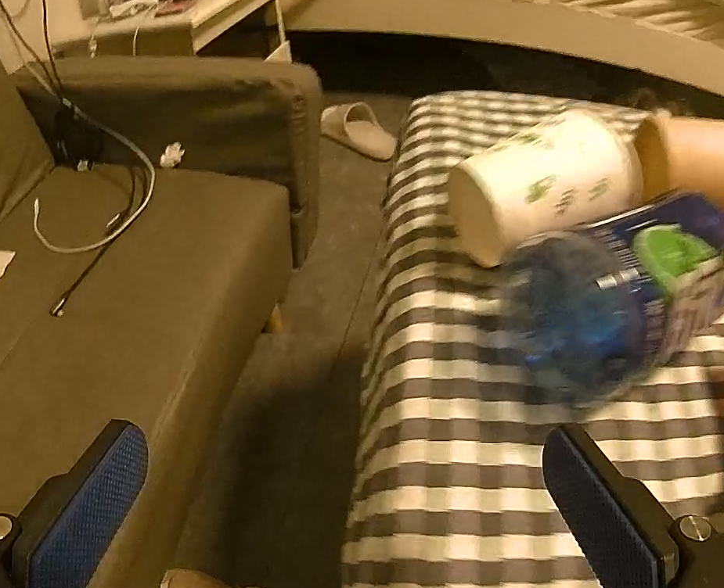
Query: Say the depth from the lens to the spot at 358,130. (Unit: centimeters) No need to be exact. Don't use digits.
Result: one hundred twenty-three centimetres
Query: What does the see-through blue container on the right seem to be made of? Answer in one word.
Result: Plastic
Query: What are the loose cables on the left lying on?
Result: The cables are lying on the sofa.
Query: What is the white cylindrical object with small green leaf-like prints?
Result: A paper cup
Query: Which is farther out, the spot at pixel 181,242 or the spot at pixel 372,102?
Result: the spot at pixel 372,102
